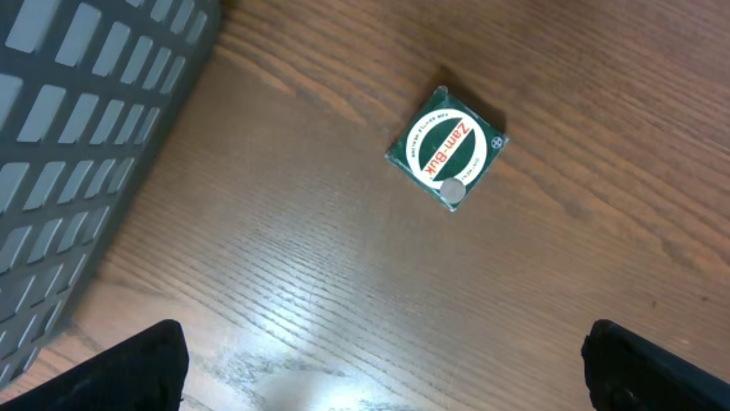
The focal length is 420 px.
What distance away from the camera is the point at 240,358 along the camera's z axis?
1.076 ft

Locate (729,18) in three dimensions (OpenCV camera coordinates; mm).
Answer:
(267, -137, 288)

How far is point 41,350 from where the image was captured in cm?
31.7

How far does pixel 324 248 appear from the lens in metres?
0.318

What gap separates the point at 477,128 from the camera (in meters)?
0.280

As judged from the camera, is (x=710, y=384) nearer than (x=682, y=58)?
Yes

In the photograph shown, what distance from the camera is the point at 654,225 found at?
30.2 centimetres

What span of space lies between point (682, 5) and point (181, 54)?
351mm

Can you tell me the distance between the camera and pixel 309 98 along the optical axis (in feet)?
1.015

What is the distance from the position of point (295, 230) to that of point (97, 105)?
0.152m

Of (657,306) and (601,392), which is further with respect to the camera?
(657,306)

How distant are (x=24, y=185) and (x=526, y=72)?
0.306 m

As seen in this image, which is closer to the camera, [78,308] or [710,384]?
[710,384]

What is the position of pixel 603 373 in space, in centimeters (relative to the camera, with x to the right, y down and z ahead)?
(5.0, 3.5, 8.4)

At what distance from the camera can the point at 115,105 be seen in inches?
8.71

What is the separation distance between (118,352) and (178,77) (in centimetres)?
23.3

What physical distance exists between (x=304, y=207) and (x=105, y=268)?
0.537ft

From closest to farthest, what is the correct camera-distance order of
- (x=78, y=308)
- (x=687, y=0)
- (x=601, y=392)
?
(x=601, y=392) < (x=687, y=0) < (x=78, y=308)

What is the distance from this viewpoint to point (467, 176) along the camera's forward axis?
283 millimetres

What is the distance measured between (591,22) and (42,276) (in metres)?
0.400

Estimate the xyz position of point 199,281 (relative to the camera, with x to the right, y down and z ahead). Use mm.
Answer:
(-127, 59, 325)

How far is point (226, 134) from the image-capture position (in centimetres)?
31.5

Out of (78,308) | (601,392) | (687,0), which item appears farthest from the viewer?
(78,308)
